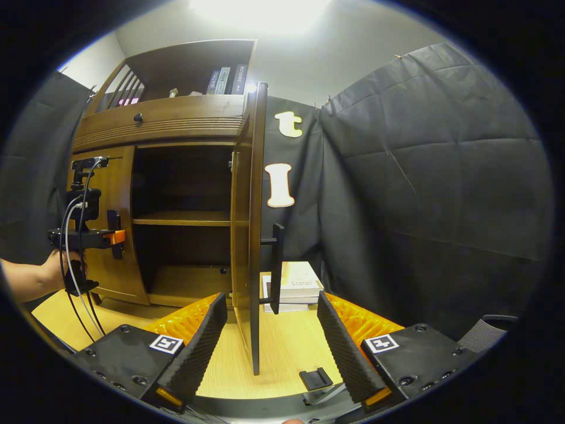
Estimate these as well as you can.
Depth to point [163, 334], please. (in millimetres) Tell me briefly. The camera sees point [163, 334] at a depth of 68 mm.
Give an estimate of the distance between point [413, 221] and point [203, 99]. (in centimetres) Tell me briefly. Point [413, 221] and point [203, 99] are 82.7 cm apart.
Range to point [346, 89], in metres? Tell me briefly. The z-distance from the camera to point [346, 89] is 0.965 m.
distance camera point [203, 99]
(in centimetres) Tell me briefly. The camera is separated from point [203, 99] by 38.4 cm.
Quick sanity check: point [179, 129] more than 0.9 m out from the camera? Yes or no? no
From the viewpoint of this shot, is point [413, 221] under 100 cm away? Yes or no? yes
